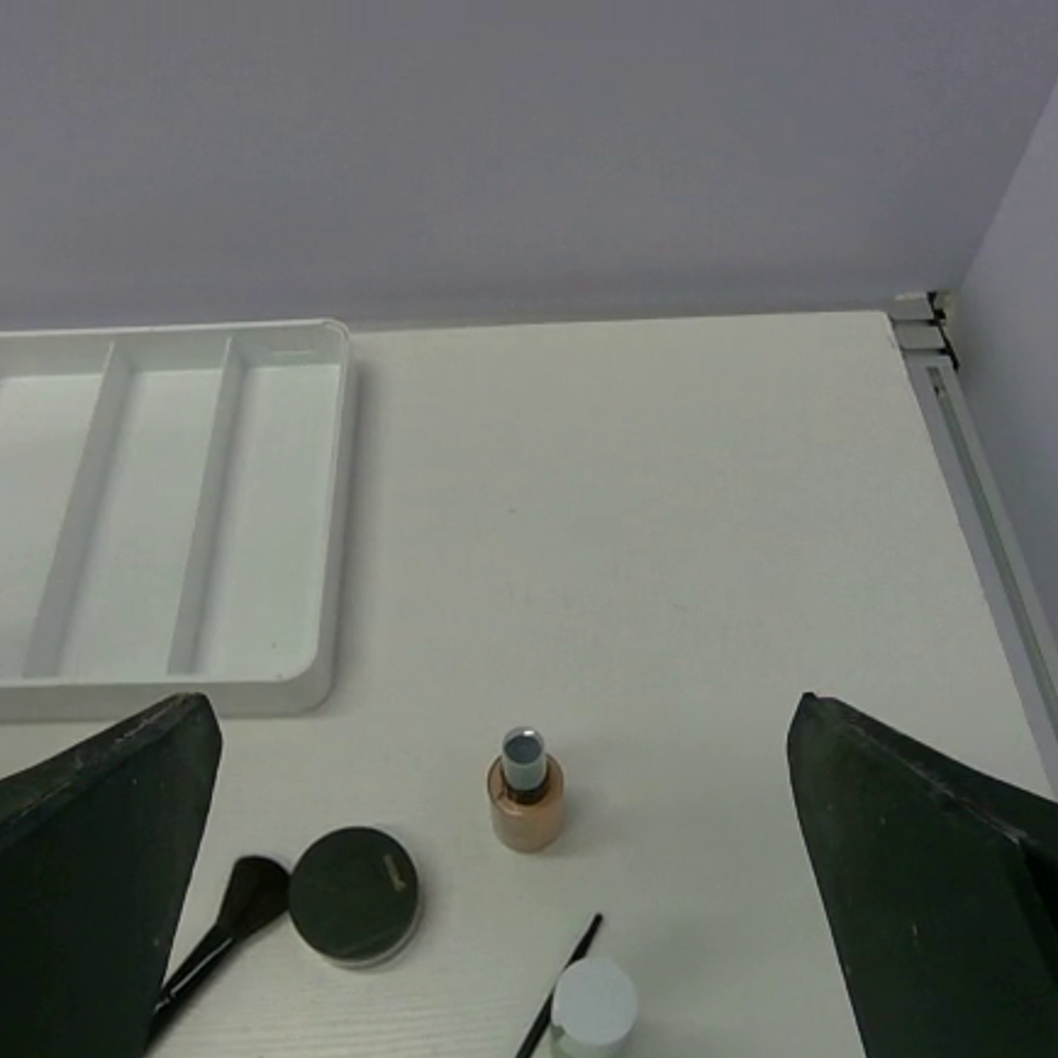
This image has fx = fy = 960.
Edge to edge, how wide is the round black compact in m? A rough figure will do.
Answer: 0.06 m
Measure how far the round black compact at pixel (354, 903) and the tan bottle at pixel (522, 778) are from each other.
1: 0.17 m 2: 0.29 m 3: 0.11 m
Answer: 3: 0.11 m
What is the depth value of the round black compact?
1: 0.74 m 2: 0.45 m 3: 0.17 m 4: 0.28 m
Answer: 2: 0.45 m
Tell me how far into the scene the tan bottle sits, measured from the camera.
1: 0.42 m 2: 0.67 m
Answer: 1: 0.42 m
